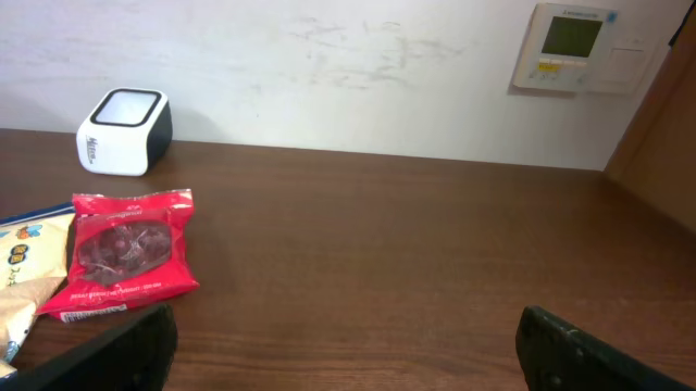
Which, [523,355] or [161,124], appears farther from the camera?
[161,124]

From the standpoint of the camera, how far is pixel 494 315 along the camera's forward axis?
0.327 metres

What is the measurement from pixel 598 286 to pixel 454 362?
218mm

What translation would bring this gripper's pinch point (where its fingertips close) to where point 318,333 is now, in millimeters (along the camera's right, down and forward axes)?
(-22, 80, 195)

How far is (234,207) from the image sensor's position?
1.457 ft

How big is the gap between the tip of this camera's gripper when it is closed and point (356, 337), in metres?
0.213

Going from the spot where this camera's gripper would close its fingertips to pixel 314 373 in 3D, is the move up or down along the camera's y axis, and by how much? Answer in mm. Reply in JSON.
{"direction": "down", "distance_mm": 97}

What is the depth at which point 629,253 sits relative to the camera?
444 mm

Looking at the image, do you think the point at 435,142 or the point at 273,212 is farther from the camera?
the point at 435,142

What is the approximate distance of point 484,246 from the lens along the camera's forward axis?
1.390 ft

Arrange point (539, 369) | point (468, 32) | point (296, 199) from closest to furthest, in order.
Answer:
point (539, 369) < point (296, 199) < point (468, 32)

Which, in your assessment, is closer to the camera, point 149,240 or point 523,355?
point 523,355

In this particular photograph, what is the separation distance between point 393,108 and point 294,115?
0.564 feet

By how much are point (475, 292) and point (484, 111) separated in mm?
387

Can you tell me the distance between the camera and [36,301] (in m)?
0.269

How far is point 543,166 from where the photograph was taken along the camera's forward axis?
0.678 m

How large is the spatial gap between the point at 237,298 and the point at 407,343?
0.500ft

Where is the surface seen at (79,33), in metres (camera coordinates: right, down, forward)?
(-0.399, -0.243, 0.527)

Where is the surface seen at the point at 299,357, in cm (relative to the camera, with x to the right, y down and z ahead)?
(-3.5, 12.5, 26.9)

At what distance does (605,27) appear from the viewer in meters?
0.568

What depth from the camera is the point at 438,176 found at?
591 mm

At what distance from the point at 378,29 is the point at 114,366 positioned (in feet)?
1.876

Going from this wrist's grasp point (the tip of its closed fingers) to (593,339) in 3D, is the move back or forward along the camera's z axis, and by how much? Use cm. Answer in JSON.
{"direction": "back", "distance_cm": 2.3}

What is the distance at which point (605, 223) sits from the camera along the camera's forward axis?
1.662ft

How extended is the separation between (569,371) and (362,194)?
435mm

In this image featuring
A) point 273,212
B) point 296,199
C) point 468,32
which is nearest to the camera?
point 273,212

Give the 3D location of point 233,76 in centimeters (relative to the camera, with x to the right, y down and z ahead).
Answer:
(-18.1, -19.1, 57.2)
